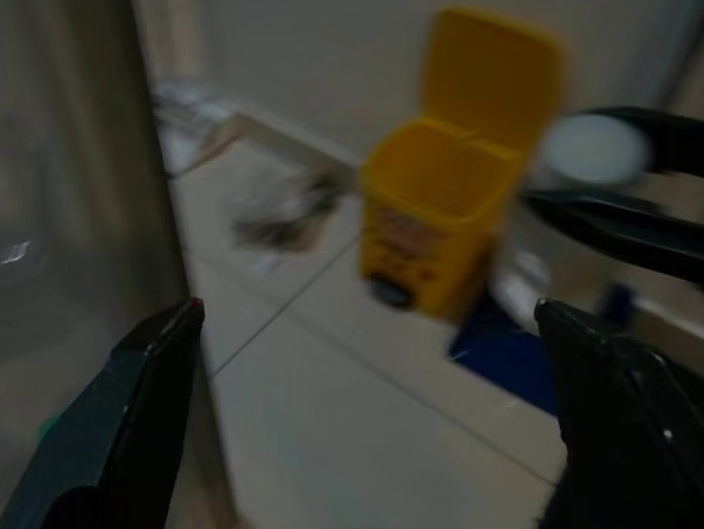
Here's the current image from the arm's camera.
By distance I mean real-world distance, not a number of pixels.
| line length point (567, 202) to point (424, 316) | 93 centimetres. |
| distance point (272, 248) to point (472, 360) | 48 centimetres. |
| point (90, 473)/point (424, 316) farther from lens | Point (424, 316). |
